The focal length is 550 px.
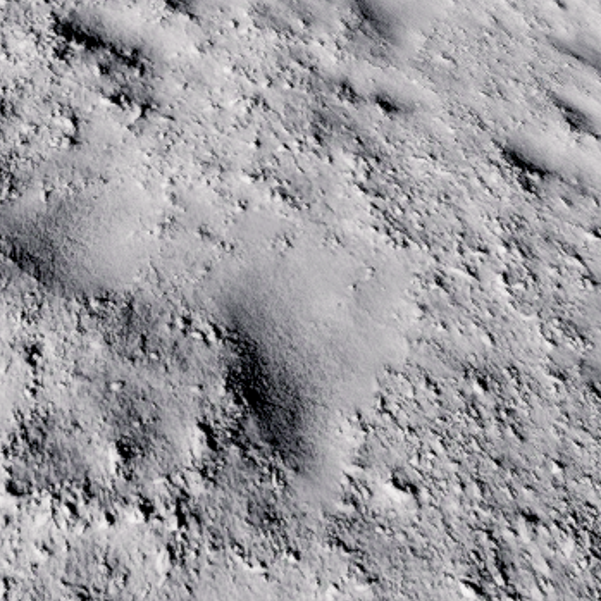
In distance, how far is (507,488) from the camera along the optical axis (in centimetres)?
331

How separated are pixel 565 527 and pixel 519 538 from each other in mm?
301

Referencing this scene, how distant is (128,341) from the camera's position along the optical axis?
3.51 metres

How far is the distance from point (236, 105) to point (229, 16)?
125cm

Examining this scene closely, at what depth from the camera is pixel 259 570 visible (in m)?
3.01

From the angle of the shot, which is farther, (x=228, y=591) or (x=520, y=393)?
(x=520, y=393)

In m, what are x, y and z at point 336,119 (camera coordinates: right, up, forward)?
(0.32, 1.59, 4.63)

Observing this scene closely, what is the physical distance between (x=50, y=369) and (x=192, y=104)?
234 cm

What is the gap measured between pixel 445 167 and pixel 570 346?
1.76 meters

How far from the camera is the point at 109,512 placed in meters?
3.07

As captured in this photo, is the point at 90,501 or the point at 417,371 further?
the point at 417,371

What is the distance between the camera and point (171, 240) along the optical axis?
390 cm

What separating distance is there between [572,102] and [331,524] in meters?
4.65

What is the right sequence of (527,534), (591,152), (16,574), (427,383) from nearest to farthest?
(16,574) → (527,534) → (427,383) → (591,152)

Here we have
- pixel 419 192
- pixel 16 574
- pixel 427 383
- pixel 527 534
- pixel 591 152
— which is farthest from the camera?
pixel 591 152

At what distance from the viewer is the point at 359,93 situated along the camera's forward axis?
4.81 metres

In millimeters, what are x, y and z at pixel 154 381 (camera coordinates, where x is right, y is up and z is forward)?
(-811, -428, 3410)

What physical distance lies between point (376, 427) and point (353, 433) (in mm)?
140

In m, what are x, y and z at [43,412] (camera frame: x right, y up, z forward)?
(-1.33, -0.55, 3.28)

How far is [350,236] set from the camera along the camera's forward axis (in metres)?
4.09

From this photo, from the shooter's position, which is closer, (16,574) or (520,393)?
(16,574)

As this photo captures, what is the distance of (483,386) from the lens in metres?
3.61

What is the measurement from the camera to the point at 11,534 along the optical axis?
3.00 m
